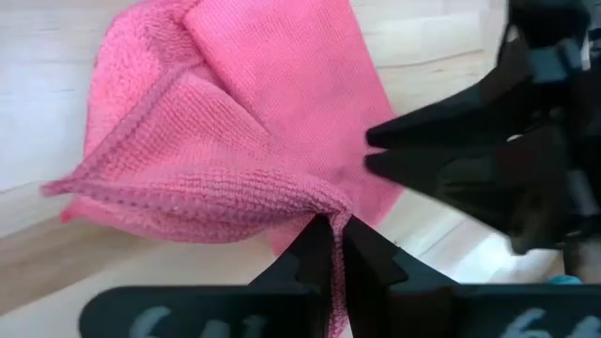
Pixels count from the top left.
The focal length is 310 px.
The point at (x=84, y=66): more than 4 inches from the lens or not?
Answer:
Yes
Find the distance between the point at (x=54, y=284) and the camera.
Answer:
Maybe 4.7 inches.
What's the range from the camera to the point at (x=31, y=294)?
Answer:
Roughly 4.6 inches from the viewpoint.
How much more remote from the camera is the point at (x=423, y=90) than the point at (x=381, y=269)?
Answer:
I'd say 7.2 inches.
In three-dimensional space, how far apart are the point at (x=381, y=269) and the point at (x=31, y=294)?
Answer:
That's roughly 5.3 inches.
Compute the depth of the point at (x=470, y=24) in camera coordinates.
Answer:
That's 11.2 inches.
What's the distance from my viewpoint to the point at (x=469, y=64)?
Answer:
11.2 inches or so.
Work out how far the point at (x=469, y=64) is from the point at (x=423, y=90).
Answer:
Roughly 3.1 inches.
